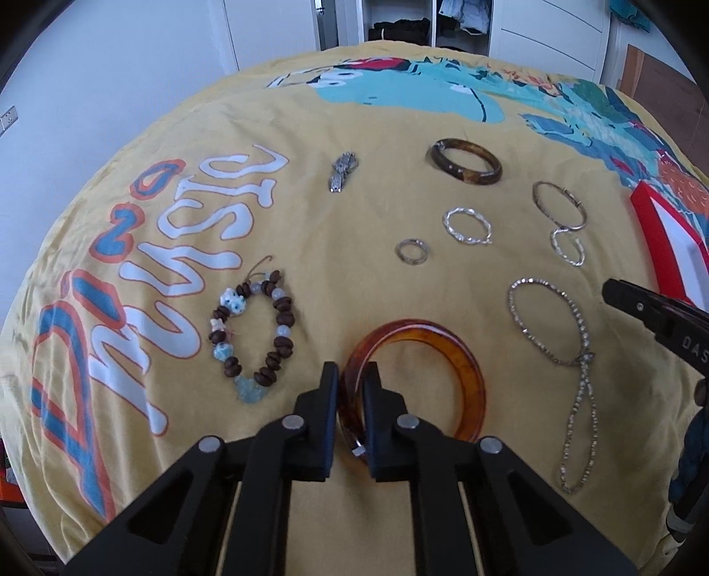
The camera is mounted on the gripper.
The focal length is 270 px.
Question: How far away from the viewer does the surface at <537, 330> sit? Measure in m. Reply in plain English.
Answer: The depth of the surface at <537, 330> is 0.141 m.

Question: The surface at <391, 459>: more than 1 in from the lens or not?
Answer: Yes

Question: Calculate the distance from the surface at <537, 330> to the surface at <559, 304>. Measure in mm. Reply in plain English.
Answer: The surface at <537, 330> and the surface at <559, 304> sit about 34 mm from each other.

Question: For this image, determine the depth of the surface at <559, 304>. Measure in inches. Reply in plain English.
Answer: From where the picture was taken, the surface at <559, 304> is about 5.9 in away.

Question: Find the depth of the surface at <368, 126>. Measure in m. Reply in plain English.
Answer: The range from the camera to the surface at <368, 126> is 0.274 m.

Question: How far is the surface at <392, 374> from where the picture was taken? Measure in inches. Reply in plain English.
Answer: Relative to the camera, the surface at <392, 374> sits at a depth of 5.3 in.

